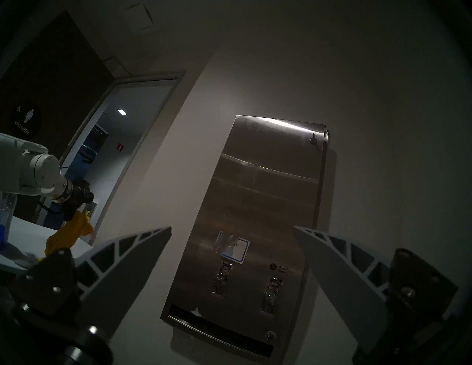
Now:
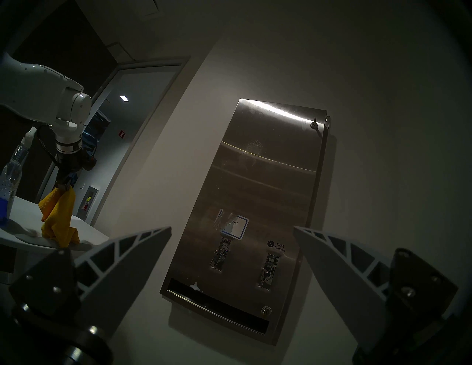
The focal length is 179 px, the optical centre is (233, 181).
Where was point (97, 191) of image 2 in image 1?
[95, 205]
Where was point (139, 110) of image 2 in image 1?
[137, 123]
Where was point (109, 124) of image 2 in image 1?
[107, 137]
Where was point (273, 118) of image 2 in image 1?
[271, 135]
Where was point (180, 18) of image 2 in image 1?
[175, 32]
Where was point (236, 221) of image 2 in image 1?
[236, 243]
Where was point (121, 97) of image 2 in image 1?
[118, 111]
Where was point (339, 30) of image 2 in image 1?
[334, 39]
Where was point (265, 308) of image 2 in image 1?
[270, 333]
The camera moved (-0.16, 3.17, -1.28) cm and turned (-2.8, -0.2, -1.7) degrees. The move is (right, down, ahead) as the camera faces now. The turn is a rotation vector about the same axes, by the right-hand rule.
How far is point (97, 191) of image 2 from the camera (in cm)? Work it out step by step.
In image 1: (95, 205)
Lens distortion: too large to triangulate
Depth by eye ~ 302.7 cm
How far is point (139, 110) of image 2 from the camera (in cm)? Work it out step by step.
In image 1: (137, 123)
Lens distortion: small
With the camera's turn undone = (137, 123) rotated by (2.8, 0.2, 1.7) degrees = (138, 110)
Disparity in x = 138 - 139 = -1 px, too small to triangulate
Depth by eye ~ 298.7 cm
